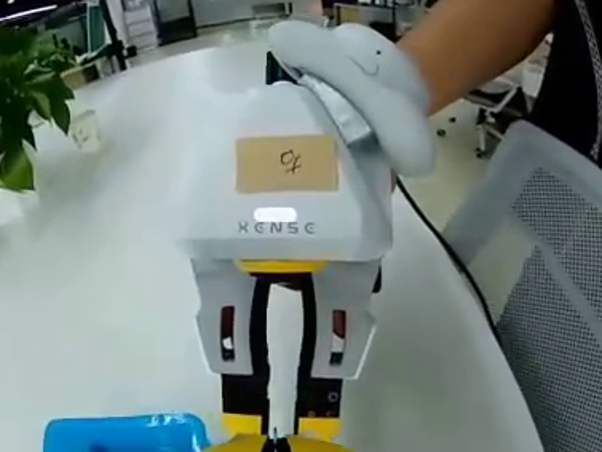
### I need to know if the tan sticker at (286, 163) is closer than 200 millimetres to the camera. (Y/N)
Y

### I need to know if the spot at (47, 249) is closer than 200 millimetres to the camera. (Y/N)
N

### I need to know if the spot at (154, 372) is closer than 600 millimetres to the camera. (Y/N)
Y

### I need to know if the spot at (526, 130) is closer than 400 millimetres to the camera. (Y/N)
Y

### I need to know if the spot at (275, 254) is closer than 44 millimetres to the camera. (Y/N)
N

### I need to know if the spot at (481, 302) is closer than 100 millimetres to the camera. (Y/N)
N

